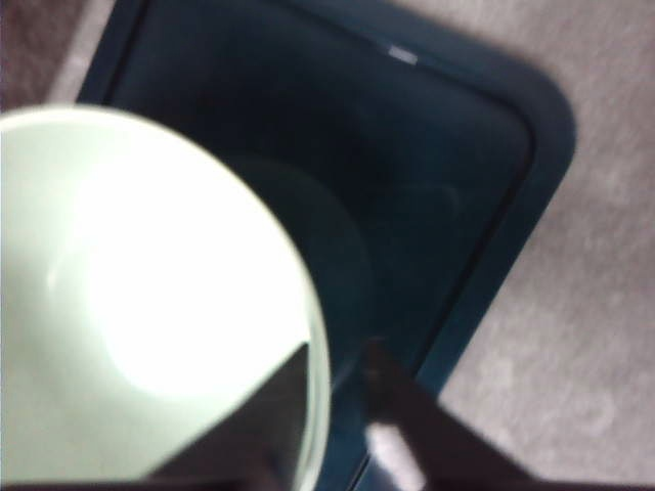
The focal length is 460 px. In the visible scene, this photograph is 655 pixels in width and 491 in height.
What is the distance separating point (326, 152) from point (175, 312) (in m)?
0.075

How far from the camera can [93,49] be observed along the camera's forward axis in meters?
0.167

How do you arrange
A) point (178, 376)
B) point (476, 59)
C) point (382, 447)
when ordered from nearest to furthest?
point (382, 447), point (476, 59), point (178, 376)

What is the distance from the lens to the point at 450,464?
7.0 cm

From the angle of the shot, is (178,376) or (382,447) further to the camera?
(178,376)

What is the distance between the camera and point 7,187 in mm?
132

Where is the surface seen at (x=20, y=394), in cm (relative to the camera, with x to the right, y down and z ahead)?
(-10.4, 4.9, 15.2)

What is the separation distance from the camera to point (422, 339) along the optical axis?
0.508 ft

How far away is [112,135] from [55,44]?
0.078 m

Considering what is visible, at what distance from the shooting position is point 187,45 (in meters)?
0.160

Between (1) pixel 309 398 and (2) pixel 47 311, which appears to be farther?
(2) pixel 47 311

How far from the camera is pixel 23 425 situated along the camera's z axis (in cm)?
14.9

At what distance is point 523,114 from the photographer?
142 mm

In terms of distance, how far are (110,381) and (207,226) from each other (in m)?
0.068

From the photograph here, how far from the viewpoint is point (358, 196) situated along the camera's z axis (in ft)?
0.509

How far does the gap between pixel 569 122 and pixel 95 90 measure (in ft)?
0.523

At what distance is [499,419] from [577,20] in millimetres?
131

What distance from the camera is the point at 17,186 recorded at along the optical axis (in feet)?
0.436

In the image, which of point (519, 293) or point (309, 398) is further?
point (519, 293)

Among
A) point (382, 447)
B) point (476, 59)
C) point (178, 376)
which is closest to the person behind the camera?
point (382, 447)

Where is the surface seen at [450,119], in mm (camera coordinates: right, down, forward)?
(37, -40, 148)

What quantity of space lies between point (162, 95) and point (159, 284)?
0.066 m

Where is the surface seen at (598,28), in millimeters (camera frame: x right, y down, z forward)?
(81, -67, 143)
